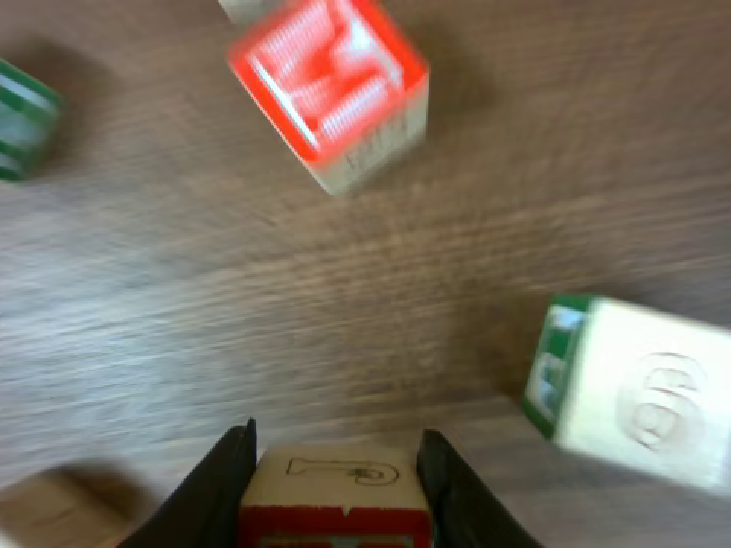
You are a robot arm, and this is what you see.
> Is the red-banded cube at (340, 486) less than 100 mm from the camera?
Yes.
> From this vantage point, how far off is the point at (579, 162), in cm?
~12.4 cm.
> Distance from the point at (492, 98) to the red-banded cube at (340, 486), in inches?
~3.9 in.
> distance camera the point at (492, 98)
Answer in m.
~0.126 m.
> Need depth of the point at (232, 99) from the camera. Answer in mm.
~132 mm.
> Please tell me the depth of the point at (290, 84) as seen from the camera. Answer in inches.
~3.9 in.
